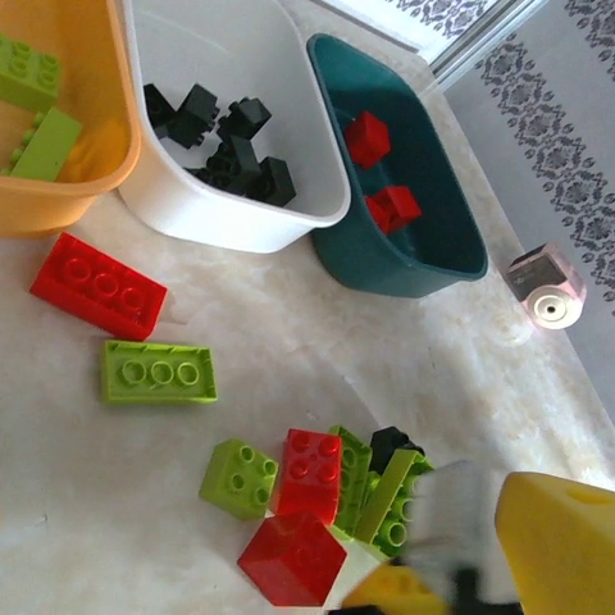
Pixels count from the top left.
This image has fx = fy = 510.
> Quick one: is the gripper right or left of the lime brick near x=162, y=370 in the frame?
Right
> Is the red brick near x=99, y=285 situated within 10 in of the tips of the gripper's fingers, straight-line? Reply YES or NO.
YES
